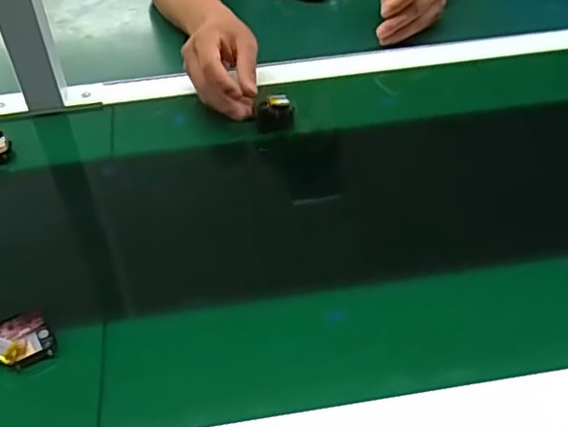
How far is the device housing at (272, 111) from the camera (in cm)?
61.0
